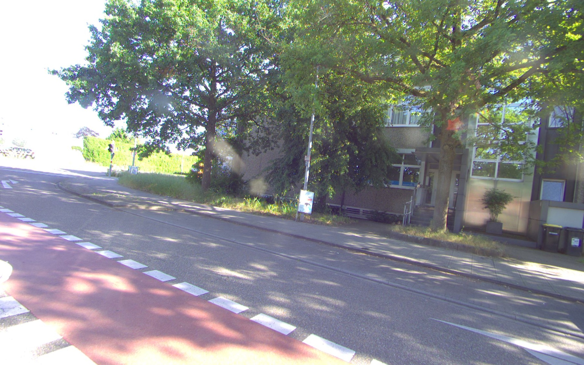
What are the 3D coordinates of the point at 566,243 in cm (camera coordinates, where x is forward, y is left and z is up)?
(1197, -1090, -203)

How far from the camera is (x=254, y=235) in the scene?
8.93 meters

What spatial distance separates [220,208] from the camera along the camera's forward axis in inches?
526

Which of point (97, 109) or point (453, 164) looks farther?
point (97, 109)

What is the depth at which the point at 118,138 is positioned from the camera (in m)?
69.2

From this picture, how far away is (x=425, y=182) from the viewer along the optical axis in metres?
18.1

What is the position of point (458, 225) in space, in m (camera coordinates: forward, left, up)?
(14.08, -7.76, -1.55)

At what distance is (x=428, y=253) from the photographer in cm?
865

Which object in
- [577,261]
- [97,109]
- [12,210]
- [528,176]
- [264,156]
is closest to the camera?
[12,210]

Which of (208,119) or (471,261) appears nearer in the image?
(471,261)

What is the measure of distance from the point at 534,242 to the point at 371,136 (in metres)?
8.07

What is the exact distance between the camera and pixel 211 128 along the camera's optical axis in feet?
54.1

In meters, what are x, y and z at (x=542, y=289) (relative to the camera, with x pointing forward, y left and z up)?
(6.40, -5.31, -2.02)

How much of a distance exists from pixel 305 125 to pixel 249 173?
12404 mm

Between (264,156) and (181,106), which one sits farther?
(264,156)

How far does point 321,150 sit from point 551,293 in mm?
9629

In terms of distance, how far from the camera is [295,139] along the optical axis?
47.4 ft

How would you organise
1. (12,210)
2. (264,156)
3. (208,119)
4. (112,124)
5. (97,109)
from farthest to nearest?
(264,156) → (208,119) → (112,124) → (97,109) → (12,210)

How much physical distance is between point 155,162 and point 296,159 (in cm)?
6687

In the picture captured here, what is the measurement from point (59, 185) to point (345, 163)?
15985mm

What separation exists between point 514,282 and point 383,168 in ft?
28.3

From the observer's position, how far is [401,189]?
18.8m

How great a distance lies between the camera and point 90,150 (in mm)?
59939
